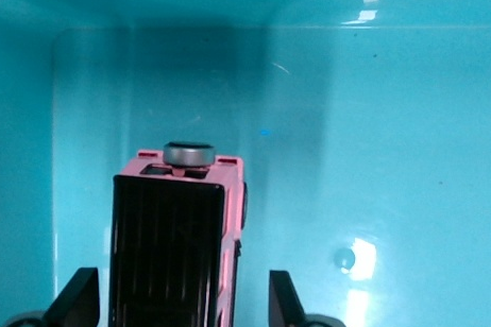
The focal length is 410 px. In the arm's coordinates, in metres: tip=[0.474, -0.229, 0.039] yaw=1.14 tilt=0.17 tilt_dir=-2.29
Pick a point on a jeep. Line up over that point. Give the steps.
Jeep: at (176, 281)
Where the gripper would land: (185, 289)
Error right in the picture: about 0.001 m
Error up in the picture: about 0.010 m
Picture right, in the arm's axes = (cos(yaw), sin(yaw)) = (cos(1.14), sin(1.14)) = (0.418, 0.909)
Picture up, in the arm's axes = (-sin(yaw), cos(yaw)) = (-0.909, 0.418)
Move = error right * picture right + error up * picture up = 0.001 * (0.418, 0.909) + 0.010 * (-0.909, 0.418) = (-0.009, 0.005) m
Target = tip + move = (0.474, -0.229) + (-0.009, 0.005) = (0.465, -0.224) m
Distance to move = sqrt((-0.009)^2 + 0.005^2) = 0.010 m
Lined up to begin with (within 0.02 m)? 0.010 < 0.02, so yes
